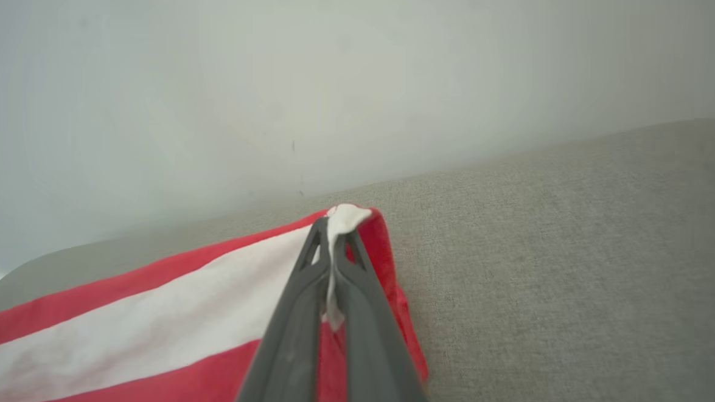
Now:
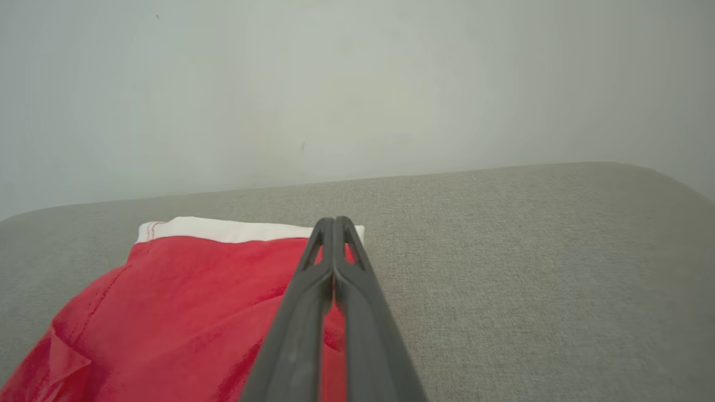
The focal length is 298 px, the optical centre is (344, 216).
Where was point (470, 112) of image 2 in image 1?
[506, 69]
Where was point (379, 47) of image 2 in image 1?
[368, 3]
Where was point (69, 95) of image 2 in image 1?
[40, 137]
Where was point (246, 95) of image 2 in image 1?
[218, 101]
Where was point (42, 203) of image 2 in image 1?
[57, 246]
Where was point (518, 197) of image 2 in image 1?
[607, 211]
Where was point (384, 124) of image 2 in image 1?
[392, 106]
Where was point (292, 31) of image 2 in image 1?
[252, 8]
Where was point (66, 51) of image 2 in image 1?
[20, 92]
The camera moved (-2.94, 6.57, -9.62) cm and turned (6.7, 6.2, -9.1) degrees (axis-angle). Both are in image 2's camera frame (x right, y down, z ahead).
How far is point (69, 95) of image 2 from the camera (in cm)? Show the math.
Match in image 1: (40, 137)
Lens distortion: too large to triangulate
Estimated depth ≈ 55.2 cm
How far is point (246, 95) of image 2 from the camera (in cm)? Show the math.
Match in image 1: (218, 101)
Lens distortion: small
Without the rotation = (218, 101) rotated by (-6.7, -6.2, 9.1) degrees = (202, 114)
Shift in x = 202 - 246 = -44 px
Pixels from centre = 202 - 344 = -142 px
Depth = (focal length * move right - pixels from centre * move ahead) / shift = (298 * (-2.94) - (-142) * (-9.62)) / (-44) = (-876.12 - 1366.04) / (-44) = -2242.16 / (-44) = 51.0 cm
